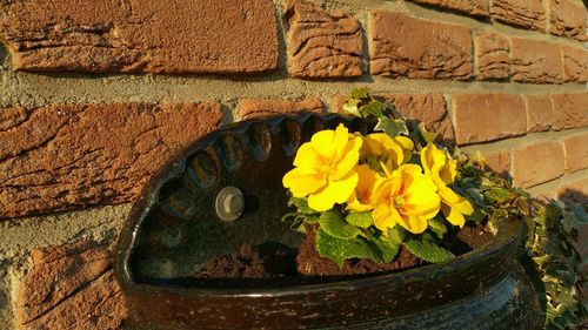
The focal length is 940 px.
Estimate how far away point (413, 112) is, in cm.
89.1
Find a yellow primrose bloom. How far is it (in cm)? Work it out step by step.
Position in the image: (325, 168)
Opposite edges: (308, 206), (347, 130)
Size in pixels = √((347 - 308)² + (206 - 130)²) = 85 px
Real size ≈ 5.5 cm
Distance = focal length · real size / size in pixels = 940 · 5.5 / 85 = 60.8 cm
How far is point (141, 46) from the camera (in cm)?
64.8
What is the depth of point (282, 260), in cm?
66.6
